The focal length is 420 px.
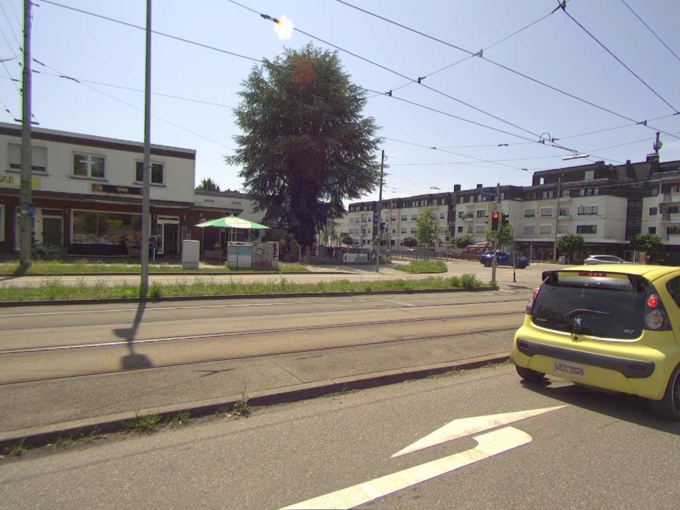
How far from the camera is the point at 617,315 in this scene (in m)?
4.34

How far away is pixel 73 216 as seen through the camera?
2919 centimetres

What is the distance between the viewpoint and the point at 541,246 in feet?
235

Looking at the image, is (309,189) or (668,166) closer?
(309,189)

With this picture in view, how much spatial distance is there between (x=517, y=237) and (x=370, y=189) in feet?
137

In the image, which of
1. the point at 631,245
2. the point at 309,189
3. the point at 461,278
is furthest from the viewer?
the point at 631,245

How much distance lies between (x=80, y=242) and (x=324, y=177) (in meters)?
20.1

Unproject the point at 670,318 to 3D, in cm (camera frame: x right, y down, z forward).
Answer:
(321, 60, 415)

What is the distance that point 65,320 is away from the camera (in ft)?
23.2

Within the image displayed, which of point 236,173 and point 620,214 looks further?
point 620,214

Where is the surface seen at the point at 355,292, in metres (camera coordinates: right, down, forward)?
(0.46, 1.10, 12.94)

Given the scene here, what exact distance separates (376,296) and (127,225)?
2567 centimetres

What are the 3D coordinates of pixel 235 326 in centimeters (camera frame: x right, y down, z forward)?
(-184, 120, 728)

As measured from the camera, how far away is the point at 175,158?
2631 cm

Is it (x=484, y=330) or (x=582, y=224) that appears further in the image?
(x=582, y=224)

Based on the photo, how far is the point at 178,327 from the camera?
23.1ft

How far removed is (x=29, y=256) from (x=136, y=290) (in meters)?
15.4

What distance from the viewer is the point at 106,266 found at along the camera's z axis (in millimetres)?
18919

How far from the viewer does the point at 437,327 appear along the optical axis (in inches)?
315

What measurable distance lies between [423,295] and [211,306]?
6679mm

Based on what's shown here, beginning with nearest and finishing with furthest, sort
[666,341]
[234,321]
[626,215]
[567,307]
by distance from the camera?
1. [666,341]
2. [567,307]
3. [234,321]
4. [626,215]

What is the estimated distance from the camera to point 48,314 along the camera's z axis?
7.62 metres

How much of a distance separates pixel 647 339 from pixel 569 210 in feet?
236
